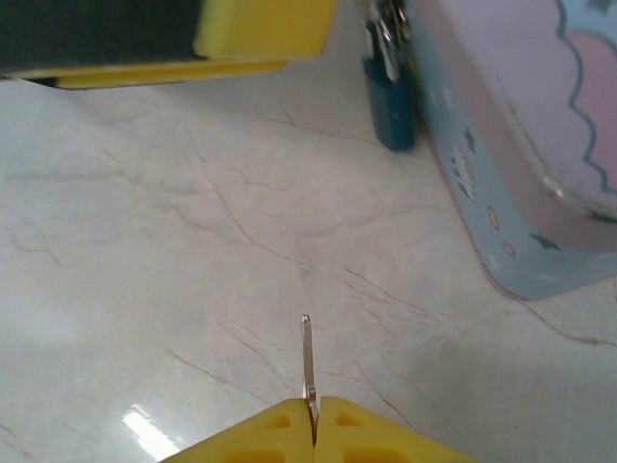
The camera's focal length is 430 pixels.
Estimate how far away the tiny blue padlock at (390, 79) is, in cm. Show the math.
Actual size ≈ 1.4 cm
Edge pixels: (366, 83), (409, 76)
Size in the image = √((409 - 366)² + (83 - 76)²) = 44 px
Depth = focal length × actual size / size in the image = 430 × 1.4 / 44 = 13.7 cm
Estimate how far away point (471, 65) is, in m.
0.076
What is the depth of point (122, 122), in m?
0.193
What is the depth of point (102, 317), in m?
0.166
